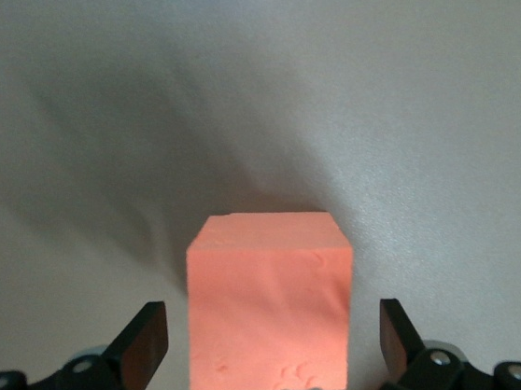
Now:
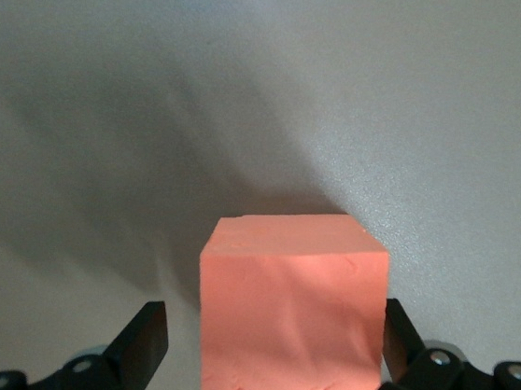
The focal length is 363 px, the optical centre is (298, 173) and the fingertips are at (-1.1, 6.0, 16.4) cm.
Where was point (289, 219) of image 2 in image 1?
[273, 217]
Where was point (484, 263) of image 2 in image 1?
[454, 256]
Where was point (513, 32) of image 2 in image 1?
[484, 37]
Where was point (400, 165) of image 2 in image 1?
[375, 166]
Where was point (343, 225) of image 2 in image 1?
[318, 222]
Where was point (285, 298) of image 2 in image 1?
[261, 288]
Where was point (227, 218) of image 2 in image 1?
[215, 216]
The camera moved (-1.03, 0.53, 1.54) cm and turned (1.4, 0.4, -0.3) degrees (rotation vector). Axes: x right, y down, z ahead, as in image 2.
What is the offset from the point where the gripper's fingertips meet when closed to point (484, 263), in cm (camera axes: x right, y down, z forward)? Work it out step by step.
Same point in image 1: (454, 256)
Lens distortion: small
Corrected for the turn = (454, 256) rotated by (-1.4, -0.4, 0.3) degrees = (451, 266)
Shift in x = 451 − 484 = -33 px
Pixels from centre = 451 − 298 = 153 px
Depth = (focal length × move right − pixels from centre × move ahead) / shift = (363 × (-1.03) − 153 × 1.54) / (-33) = (-373.89 − 235.62) / (-33) = -609.51 / (-33) = 18.5 cm
Right of the camera ≈ 9.6 cm
Down from the camera ≈ 4.7 cm
From the fingertips = (right, down, depth) − fingertips = (9.6, 4.7, 18.5) − (-1.1, 6.0, 16.4) = (10.7, -1.3, 2.1) cm
Between the fingers? no
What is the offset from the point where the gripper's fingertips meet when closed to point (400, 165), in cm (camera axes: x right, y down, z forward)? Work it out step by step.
Same point in image 1: (375, 166)
Lens distortion: small
Corrected for the turn = (375, 166) rotated by (-1.4, -0.4, 0.3) degrees = (372, 175)
Shift in x = 372 − 400 = -28 px
Pixels from centre = 372 − 298 = 74 px
Depth = (focal length × move right − pixels from centre × move ahead) / shift = (363 × (-1.03) − 74 × 1.54) / (-28) = (-373.89 − 113.96) / (-28) = -487.85 / (-28) = 17.4 cm
Right of the camera = (x − centre x) × depth / focal length = (400 − 298) × 17.4 / 363 = 4.9 cm
Down from the camera = (y − centre y) × depth / focal length = (165 − 173) × 17.4 / 363 = -0.4 cm
From the fingertips = (right, down, depth) − fingertips = (4.9, -0.4, 17.4) − (-1.1, 6.0, 16.4) = (6.0, -6.4, 1.0) cm
Between the fingers? no
